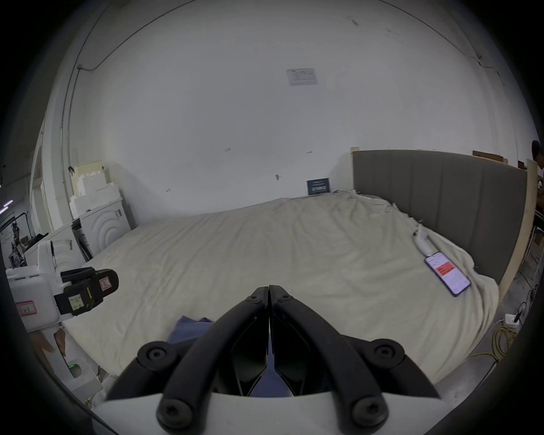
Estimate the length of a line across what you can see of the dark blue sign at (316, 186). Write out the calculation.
Physical span ≈ 17.7 cm
Endpoints: (307, 188), (329, 185)
Span in the image = √((329 - 307)² + (188 - 185)²) = 22 px
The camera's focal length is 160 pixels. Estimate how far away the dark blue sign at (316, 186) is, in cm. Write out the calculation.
Distance = focal length · physical span / span in the image = 160 · 17.7 / 22 = 128.7 cm
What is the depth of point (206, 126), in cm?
106.7
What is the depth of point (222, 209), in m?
1.300
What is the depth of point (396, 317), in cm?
22.1
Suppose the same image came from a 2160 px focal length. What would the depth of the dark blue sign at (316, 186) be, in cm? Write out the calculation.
Distance = focal length · physical span / span in the image = 2160 · 17.7 / 22 = 1737.8 cm
